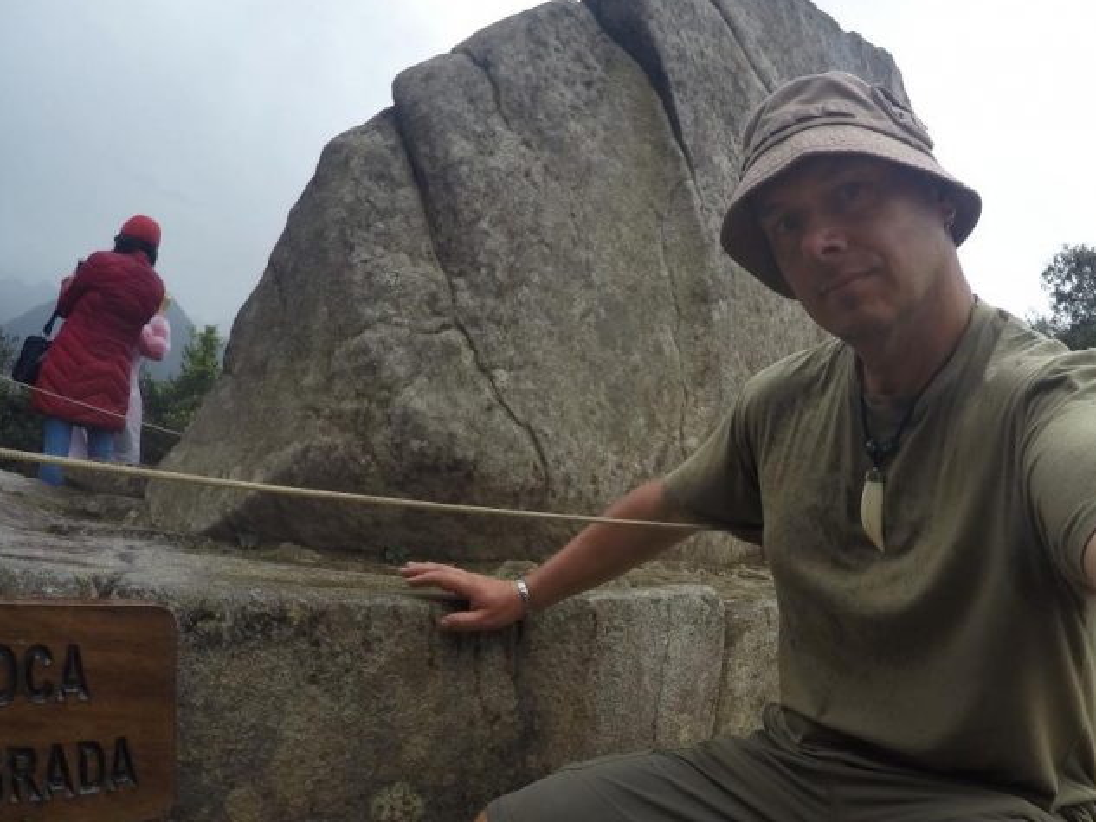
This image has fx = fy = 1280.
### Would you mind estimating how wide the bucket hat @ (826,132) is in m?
0.28 metres.

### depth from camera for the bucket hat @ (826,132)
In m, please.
1.50 metres.

